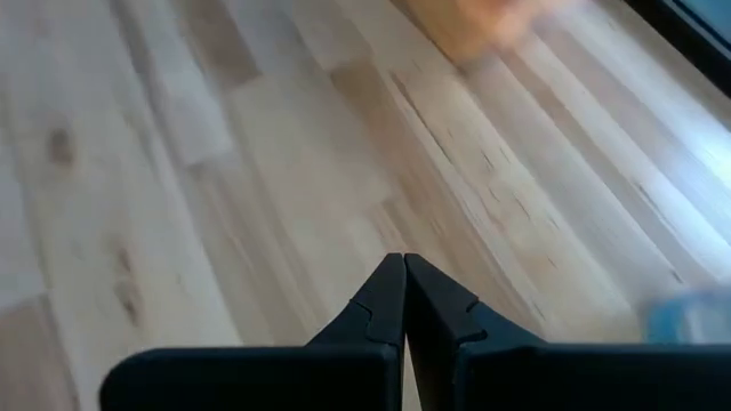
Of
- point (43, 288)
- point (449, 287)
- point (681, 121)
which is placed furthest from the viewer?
point (681, 121)

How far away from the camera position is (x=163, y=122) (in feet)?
0.89

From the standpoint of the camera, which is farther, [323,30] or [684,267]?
[323,30]

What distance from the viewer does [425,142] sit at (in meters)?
0.27

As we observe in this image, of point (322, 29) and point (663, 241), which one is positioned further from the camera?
point (322, 29)

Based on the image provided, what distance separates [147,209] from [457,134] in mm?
223

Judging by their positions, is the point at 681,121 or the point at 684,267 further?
the point at 681,121

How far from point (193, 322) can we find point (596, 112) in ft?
1.06

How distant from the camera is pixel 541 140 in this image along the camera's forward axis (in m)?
0.28

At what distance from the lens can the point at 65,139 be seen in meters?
0.26

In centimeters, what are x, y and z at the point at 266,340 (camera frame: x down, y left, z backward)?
(8.0, 6.3, -21.9)

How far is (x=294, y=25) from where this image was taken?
310 millimetres

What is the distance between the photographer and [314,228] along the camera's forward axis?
0.807 ft

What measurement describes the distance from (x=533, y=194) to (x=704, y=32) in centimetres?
20.9

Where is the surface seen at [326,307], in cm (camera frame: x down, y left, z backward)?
(6.2, 2.9, -22.8)

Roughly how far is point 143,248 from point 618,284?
0.31 meters

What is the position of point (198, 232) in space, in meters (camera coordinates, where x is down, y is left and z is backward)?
(0.017, 0.115, -0.242)

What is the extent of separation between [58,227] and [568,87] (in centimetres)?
38.3

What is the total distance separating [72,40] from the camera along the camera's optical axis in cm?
29.8

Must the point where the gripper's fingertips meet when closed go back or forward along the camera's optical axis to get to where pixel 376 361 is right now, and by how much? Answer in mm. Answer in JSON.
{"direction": "back", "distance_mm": 75}

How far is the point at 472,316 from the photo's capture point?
0.07 m

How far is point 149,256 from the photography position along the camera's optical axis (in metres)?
0.23

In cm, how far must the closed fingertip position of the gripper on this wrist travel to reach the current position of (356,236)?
13.8

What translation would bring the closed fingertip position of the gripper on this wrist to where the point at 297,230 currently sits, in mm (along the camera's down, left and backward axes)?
(-3, 60, -136)

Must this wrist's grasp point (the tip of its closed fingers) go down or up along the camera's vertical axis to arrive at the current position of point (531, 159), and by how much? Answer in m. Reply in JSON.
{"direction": "up", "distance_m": 0.053}

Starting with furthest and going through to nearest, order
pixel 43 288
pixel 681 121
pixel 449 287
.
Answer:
pixel 681 121 → pixel 43 288 → pixel 449 287

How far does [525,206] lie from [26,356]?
321 millimetres
